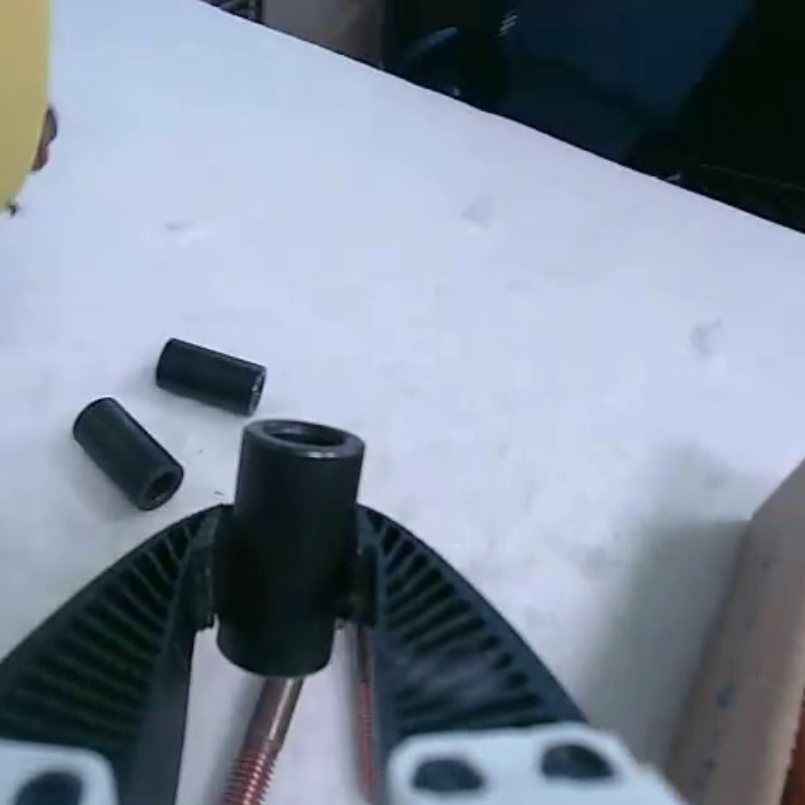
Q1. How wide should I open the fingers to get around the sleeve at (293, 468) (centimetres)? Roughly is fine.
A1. Around 2cm across.

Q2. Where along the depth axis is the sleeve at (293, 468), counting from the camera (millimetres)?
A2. Around 116mm.

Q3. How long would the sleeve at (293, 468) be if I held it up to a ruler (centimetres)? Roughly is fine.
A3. Roughly 4cm at its longest.

